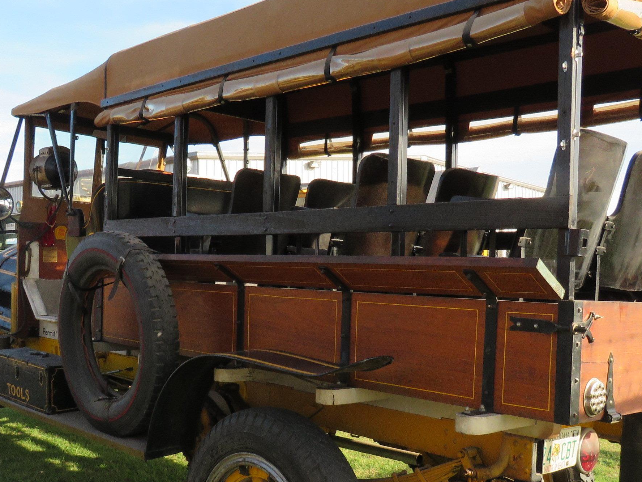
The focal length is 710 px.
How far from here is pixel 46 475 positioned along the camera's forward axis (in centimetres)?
473

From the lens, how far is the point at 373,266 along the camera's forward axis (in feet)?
8.36

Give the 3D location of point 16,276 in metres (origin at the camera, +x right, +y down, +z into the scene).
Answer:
(-2.22, 0.26, 5.13)

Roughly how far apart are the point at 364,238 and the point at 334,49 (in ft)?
2.82

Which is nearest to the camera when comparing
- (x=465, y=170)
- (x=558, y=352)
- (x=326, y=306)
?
(x=558, y=352)

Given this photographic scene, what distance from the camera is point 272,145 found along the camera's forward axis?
3395 mm

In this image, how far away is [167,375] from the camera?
3.16 metres

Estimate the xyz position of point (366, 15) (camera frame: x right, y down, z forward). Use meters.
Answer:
(0.18, -0.90, 2.88)

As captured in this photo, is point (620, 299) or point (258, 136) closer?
point (620, 299)

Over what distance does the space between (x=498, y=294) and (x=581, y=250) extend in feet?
0.97

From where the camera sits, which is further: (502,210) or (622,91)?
(622,91)

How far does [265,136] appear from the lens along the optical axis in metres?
3.35

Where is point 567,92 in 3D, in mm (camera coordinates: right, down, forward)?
(793, -477, 2313)

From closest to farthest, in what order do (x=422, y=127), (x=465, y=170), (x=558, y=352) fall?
(x=558, y=352) → (x=465, y=170) → (x=422, y=127)

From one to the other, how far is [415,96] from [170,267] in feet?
5.97

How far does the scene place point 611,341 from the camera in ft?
7.74

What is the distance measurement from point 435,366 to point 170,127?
3197 mm

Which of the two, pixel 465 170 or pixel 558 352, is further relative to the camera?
pixel 465 170

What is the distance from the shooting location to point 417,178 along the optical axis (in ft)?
11.5

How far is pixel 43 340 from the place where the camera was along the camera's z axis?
16.6 ft

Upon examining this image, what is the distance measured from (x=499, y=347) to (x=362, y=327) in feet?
1.92

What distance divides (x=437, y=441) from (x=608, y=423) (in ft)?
2.12

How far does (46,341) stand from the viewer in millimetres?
5037
